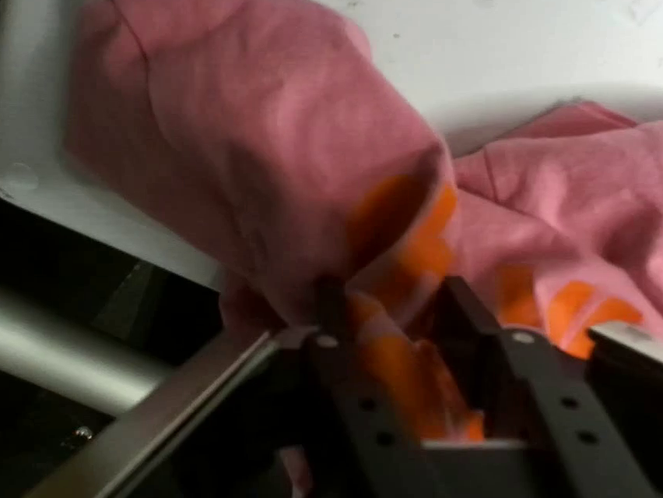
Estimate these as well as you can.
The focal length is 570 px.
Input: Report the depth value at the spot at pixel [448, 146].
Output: approx. 20.4 cm
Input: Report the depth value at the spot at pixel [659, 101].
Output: approx. 19.2 cm
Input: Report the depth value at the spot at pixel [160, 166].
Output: approx. 17.8 cm
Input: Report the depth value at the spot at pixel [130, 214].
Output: approx. 21.9 cm
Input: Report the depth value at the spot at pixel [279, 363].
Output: approx. 12.0 cm
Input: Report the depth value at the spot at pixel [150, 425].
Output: approx. 9.7 cm
